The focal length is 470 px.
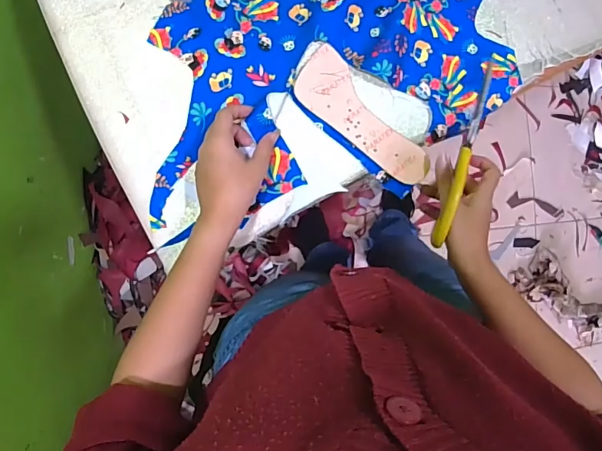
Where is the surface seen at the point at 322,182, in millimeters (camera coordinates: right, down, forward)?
(23, -45, 493)

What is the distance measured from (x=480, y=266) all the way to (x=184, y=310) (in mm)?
270

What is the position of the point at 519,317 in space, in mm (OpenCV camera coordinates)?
(198, 83, 391)

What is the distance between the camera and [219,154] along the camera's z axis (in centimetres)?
43.2

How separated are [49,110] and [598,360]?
171.2 cm

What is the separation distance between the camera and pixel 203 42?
1.593ft

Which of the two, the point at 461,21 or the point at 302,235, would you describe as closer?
the point at 461,21

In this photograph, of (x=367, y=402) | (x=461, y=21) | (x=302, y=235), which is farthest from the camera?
(x=302, y=235)

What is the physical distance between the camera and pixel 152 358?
361 millimetres

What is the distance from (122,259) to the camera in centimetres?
112.4

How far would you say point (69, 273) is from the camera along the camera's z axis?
967 mm

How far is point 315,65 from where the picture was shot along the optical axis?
0.486m

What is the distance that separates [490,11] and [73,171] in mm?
949

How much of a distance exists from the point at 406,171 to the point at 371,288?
0.561ft

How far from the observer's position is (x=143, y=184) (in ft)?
1.599

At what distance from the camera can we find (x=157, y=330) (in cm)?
37.4

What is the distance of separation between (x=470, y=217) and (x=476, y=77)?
16.4 centimetres

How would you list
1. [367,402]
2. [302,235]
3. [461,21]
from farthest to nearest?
[302,235], [461,21], [367,402]

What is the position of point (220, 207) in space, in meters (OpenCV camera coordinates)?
(-0.072, -0.016, 0.419)

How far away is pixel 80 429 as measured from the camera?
304mm

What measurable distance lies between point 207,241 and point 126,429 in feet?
0.582

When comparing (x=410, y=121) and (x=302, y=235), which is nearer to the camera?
(x=410, y=121)
